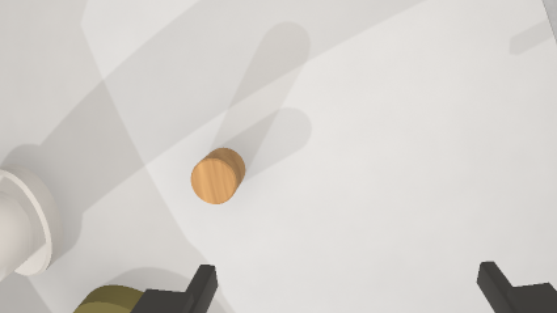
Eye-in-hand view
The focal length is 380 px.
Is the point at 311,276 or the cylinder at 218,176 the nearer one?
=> The cylinder at 218,176
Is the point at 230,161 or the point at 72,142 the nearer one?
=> The point at 230,161
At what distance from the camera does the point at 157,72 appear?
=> 0.221 m
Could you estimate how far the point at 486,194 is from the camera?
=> 0.217 m
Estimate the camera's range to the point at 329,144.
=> 0.221 m
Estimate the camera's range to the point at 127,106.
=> 0.229 m
